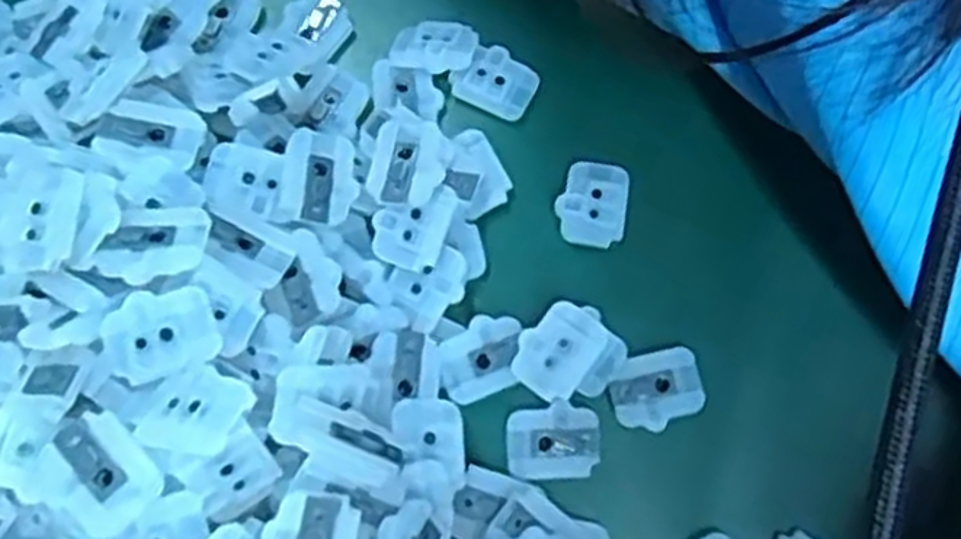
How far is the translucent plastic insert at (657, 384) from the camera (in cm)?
24.2
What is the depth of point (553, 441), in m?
0.233
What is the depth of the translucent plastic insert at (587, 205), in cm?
25.7
